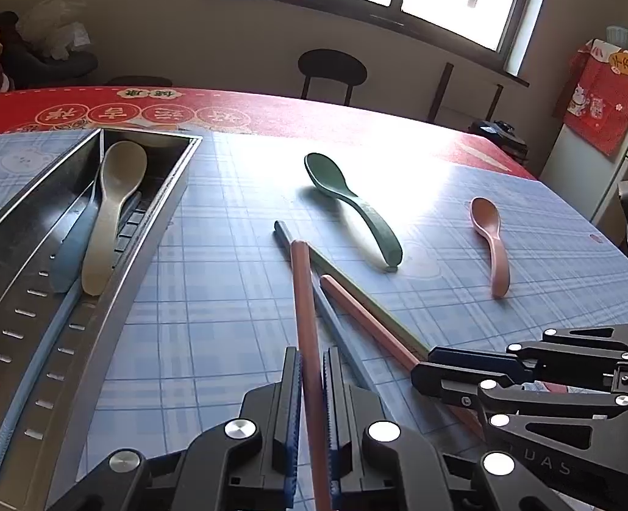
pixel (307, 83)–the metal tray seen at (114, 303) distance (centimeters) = 125
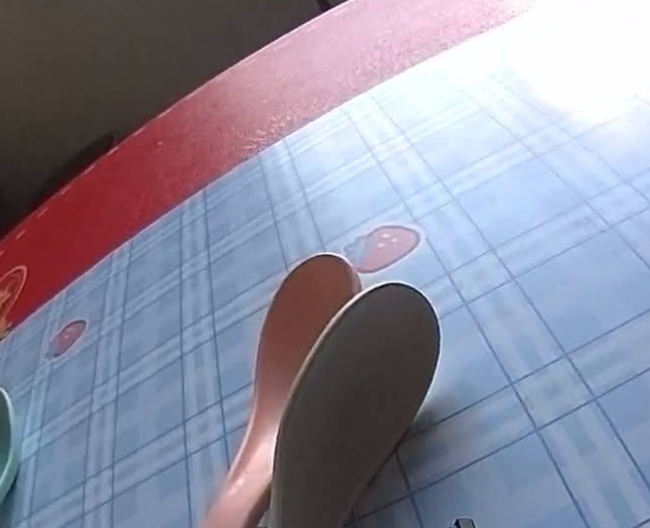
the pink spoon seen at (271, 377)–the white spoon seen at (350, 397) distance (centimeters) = 4
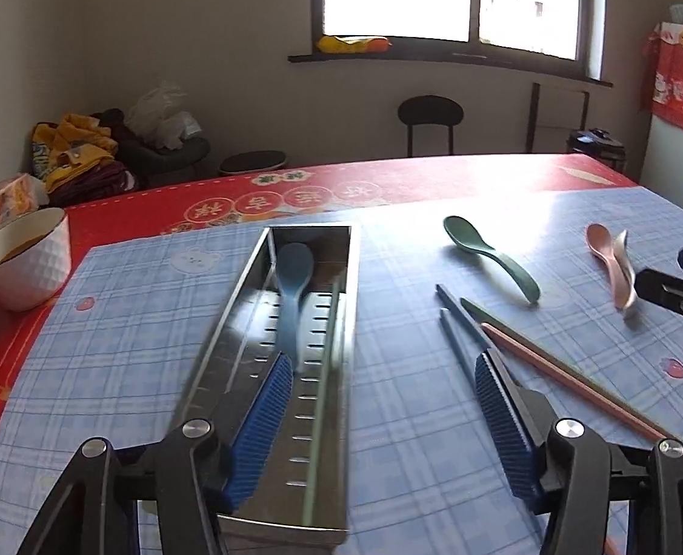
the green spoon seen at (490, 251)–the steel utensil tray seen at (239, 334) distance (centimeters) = 25
